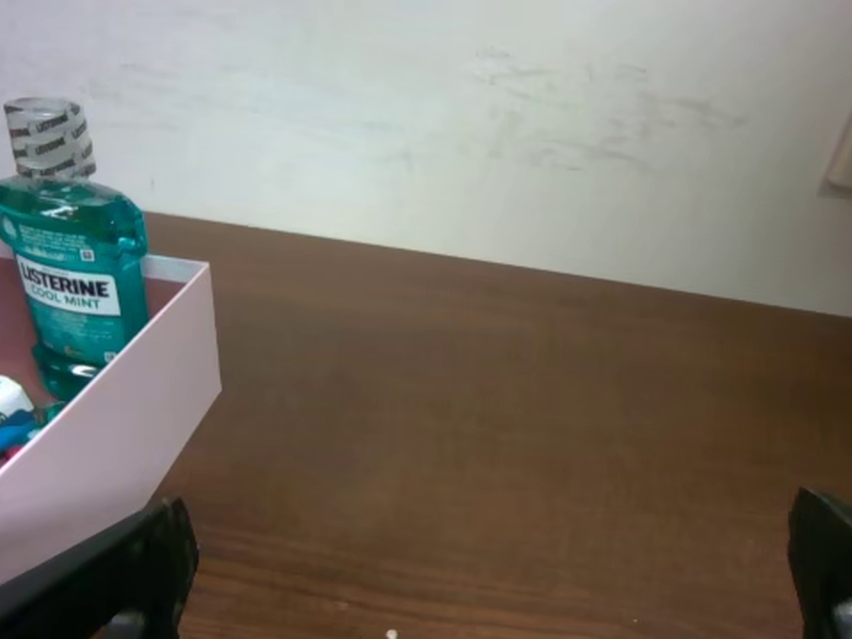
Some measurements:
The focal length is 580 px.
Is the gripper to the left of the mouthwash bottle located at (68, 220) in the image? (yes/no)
No.

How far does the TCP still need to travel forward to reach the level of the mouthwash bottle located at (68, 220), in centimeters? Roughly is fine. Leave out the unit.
20

